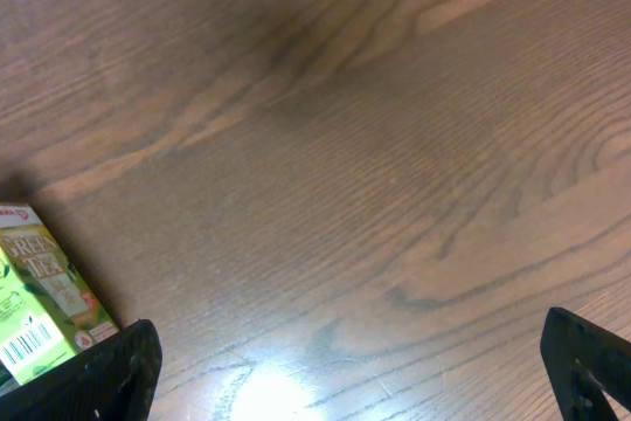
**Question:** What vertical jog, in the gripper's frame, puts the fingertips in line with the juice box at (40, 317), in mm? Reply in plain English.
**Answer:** It's 89 millimetres down in the gripper's frame.

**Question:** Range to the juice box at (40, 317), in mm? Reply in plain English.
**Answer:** It's 235 millimetres away.

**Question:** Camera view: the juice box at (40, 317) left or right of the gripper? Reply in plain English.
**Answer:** The juice box at (40, 317)? left.

